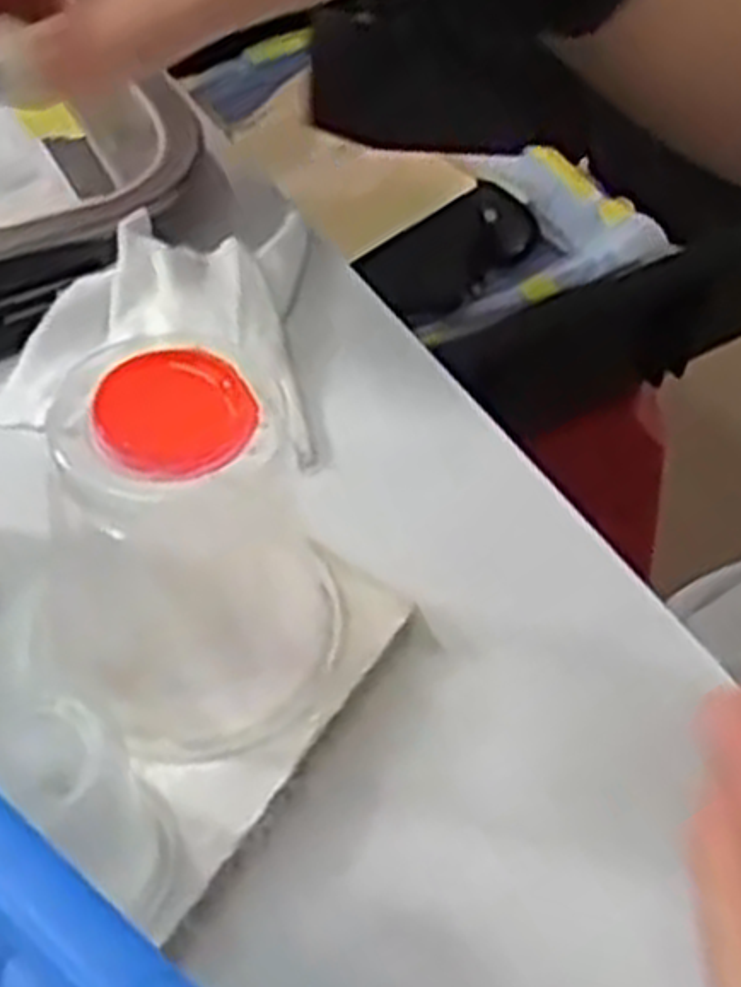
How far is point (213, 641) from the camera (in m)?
0.268
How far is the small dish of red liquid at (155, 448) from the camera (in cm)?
22.5
